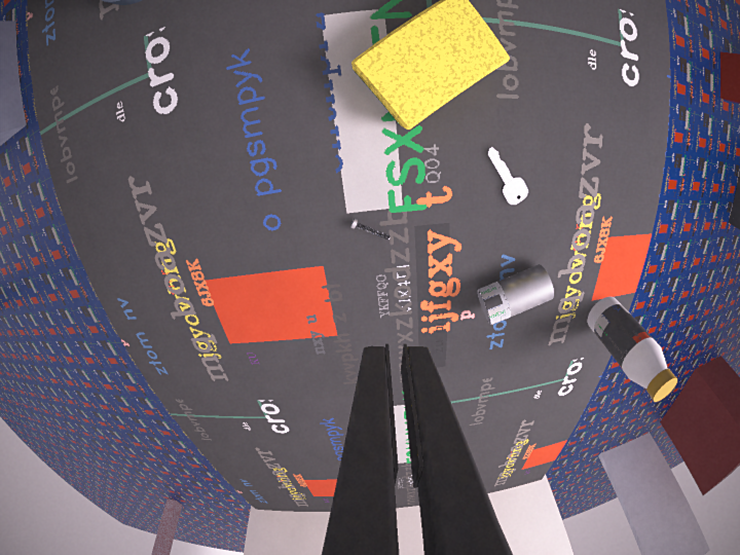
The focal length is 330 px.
(1) How far does point (329,122) lie from the point of view of this shot, in mm? Return JSON.
Solution: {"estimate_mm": 210}
(2) How far does the battery @ (516,294) lie from the point of view of this shot, in mm? Return JSON.
Solution: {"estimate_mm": 253}
(3) How far does the bolt @ (368,229) lie from the point of view of this shot, in mm? Return JSON.
Solution: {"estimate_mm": 247}
(4) How far does the bottle @ (631,347) lie from the point of view of this shot, in mm? Return JSON.
Solution: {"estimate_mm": 239}
(5) How far does the key @ (510,183) lie from the point of view of this shot, in mm? Return JSON.
Solution: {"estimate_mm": 233}
(6) How far does the sponge @ (430,60) lie from the point of view of this shot, in mm? Return JSON.
Solution: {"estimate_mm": 165}
(7) Work out how far the key @ (510,183) is from the bolt @ (368,229). [mm] Return JSON.
Solution: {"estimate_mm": 116}
